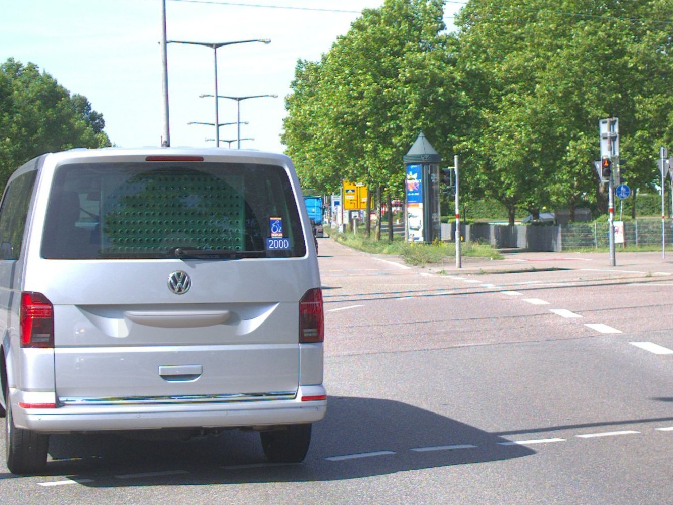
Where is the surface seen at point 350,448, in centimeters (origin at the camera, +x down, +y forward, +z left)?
(131, 1164, -9)

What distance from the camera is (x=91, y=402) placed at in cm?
946

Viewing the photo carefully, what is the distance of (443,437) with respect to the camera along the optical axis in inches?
480

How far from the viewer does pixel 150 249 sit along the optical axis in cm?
974

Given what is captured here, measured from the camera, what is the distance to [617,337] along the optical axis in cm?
2129

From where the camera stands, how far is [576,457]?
36.9 ft

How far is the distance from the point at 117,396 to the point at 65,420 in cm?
33

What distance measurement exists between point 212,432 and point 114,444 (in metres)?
0.55

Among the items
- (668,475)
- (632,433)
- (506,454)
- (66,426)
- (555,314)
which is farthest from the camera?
(555,314)

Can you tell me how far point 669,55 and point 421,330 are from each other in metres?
59.0

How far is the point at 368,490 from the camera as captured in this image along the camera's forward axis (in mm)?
9928

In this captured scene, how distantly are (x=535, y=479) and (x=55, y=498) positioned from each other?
2.87m

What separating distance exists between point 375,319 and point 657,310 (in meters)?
4.29

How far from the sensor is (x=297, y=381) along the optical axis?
383 inches

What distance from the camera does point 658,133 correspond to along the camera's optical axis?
79.9 meters

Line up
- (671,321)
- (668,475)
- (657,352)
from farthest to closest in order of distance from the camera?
(671,321)
(657,352)
(668,475)

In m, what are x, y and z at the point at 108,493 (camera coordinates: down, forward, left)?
(1.35, 9.75, 1.29)

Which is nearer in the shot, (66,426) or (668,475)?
(66,426)

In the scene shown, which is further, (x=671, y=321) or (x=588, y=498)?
(x=671, y=321)

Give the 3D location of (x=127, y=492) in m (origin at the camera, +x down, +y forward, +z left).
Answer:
(1.35, 9.81, 1.19)

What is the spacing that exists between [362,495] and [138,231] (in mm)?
1925

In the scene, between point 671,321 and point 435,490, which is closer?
point 435,490

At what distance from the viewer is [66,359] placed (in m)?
9.40
